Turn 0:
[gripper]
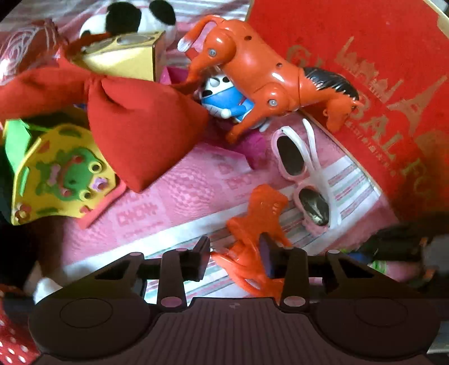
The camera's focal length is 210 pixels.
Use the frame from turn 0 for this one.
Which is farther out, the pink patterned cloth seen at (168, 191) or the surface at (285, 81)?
The pink patterned cloth seen at (168, 191).
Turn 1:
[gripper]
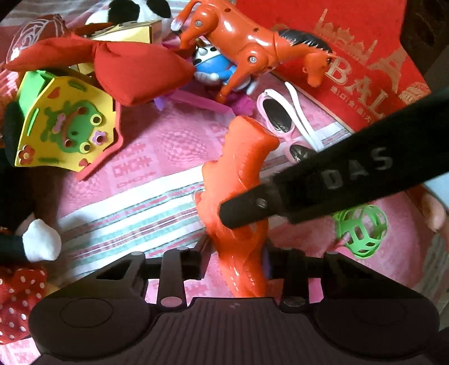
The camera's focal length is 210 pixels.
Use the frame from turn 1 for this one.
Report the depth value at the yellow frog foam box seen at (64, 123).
130 millimeters.
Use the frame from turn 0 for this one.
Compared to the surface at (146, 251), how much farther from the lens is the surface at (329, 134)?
111 millimeters.
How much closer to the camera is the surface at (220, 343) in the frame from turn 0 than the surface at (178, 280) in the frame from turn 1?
30 millimeters.
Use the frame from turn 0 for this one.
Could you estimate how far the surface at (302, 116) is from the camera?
291 millimeters.
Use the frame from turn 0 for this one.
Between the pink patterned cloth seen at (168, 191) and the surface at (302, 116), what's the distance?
223 millimeters.
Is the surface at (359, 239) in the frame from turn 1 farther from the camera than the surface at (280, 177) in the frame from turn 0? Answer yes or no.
No.
